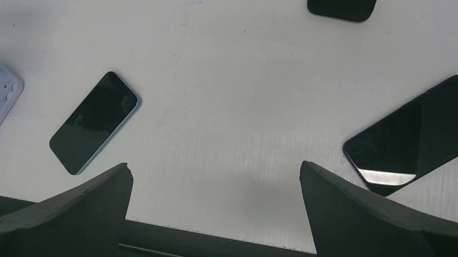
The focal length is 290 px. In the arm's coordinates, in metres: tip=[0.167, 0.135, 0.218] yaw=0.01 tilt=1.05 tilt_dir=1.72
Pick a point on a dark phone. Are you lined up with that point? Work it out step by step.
Dark phone: at (414, 141)
Where the gripper would land if lowered straight down: (257, 171)
Error right in the image ≈ 0.169 m
Error up in the image ≈ 0.028 m
Image right, in the arm's axes = (cos(yaw), sin(yaw)) = (cos(0.01), sin(0.01)) = (1.000, 0.010)
Image up, in the arm's axes = (-sin(yaw), cos(yaw)) = (-0.010, 1.000)
Move = error right × image right + error up × image up = 0.169 × (1.000, 0.010) + 0.028 × (-0.010, 1.000) = (0.169, 0.030) m
Goal = tip + move = (0.167, 0.135) + (0.169, 0.030) = (0.336, 0.165) m
Length of the move = √(0.169² + 0.030²) = 0.172 m
Lined up (within 0.02 m)? 0.172 ≥ 0.02, so no
